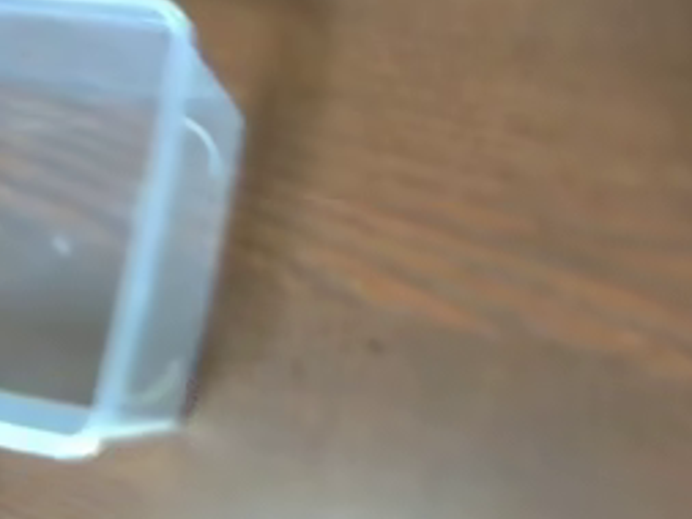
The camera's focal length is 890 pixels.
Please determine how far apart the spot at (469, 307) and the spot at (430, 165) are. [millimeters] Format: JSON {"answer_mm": 70}
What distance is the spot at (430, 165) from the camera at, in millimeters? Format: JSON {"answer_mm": 420}
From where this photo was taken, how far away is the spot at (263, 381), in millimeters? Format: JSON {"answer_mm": 418}
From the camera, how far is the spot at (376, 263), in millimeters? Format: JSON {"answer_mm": 417}
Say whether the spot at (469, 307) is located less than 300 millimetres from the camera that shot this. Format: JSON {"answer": false}
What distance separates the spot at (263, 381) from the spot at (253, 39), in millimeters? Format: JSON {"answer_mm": 172}
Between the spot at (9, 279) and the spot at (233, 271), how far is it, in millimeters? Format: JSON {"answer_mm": 123}
